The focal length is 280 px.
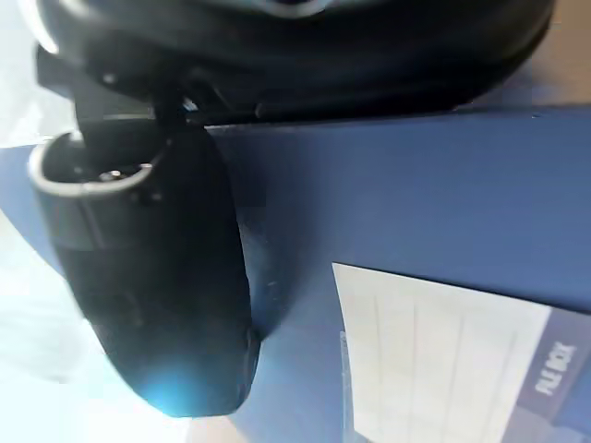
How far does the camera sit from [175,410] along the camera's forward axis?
0.081m

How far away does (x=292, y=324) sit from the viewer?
0.100m

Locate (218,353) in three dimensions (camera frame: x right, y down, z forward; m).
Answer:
(-0.022, 0.035, 0.076)

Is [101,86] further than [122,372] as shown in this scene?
No

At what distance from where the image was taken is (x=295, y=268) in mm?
81

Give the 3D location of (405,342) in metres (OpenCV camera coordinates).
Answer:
(0.028, 0.032, 0.074)

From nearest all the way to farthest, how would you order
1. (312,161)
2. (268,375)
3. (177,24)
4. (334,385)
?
(177,24) → (312,161) → (334,385) → (268,375)

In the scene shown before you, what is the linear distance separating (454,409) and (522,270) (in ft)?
0.168

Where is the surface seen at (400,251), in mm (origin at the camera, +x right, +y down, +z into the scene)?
(22, 6, 62)

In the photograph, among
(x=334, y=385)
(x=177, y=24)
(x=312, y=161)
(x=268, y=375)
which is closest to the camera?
(x=177, y=24)

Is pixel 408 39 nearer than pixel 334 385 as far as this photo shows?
Yes

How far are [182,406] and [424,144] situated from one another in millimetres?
93

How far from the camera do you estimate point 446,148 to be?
1.86 inches

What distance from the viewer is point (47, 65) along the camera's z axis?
0.048 m

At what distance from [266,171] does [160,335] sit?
4.7 cm

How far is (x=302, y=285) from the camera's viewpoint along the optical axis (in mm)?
84

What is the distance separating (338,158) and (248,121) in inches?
0.87

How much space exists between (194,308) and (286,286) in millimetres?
30

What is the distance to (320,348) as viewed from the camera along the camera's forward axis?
97mm

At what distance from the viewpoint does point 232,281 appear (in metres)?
0.073

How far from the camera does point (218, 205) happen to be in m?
0.065

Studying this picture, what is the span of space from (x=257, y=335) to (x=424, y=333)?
0.227ft

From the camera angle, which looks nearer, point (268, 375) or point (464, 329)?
point (464, 329)
